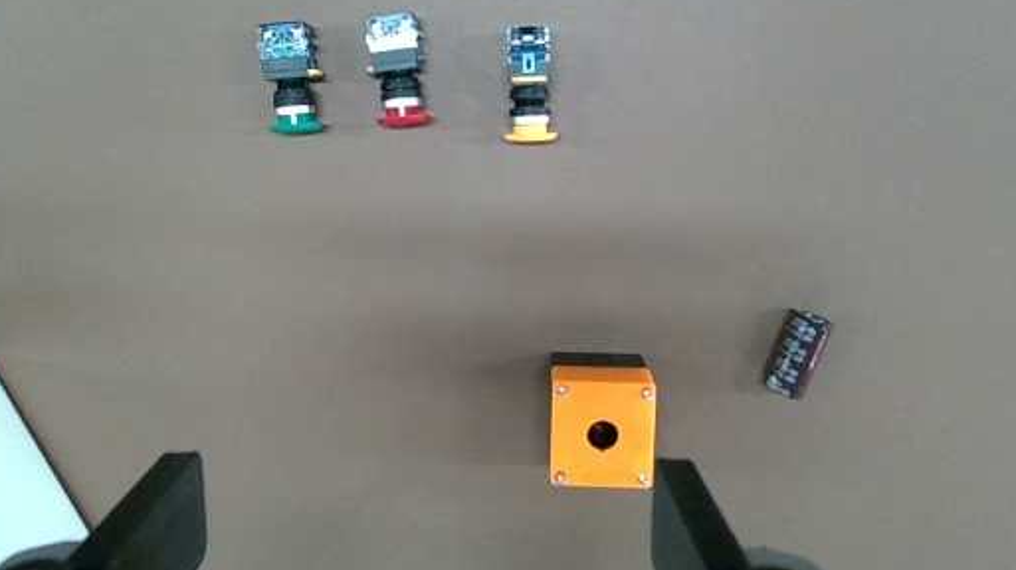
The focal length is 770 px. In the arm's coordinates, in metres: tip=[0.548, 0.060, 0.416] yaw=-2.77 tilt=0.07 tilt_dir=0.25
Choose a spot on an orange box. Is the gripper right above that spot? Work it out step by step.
Orange box: at (603, 392)
Spot straight below the gripper: (503, 217)
Gap right in the image ≈ 0.070 m
Gap up in the image ≈ -0.116 m
Image right, in the arm's axes = (cos(yaw), sin(yaw)) = (cos(-2.77), sin(-2.77)) = (-0.932, -0.363)
Image up, in the arm's axes = (-sin(yaw), cos(yaw)) = (0.363, -0.932)
Move = gap right × image right + gap up × image up = 0.070 × (-0.932, -0.363) + (-0.116) × (0.363, -0.932) = (-0.107, 0.083) m
New position = tip + move = (0.548, 0.060) + (-0.107, 0.083) = (0.441, 0.143) m
Distance to move = √((-0.107)² + 0.083²) = 0.135 m
Lined up (within 0.02 m)? 0.135 ≥ 0.02, so no
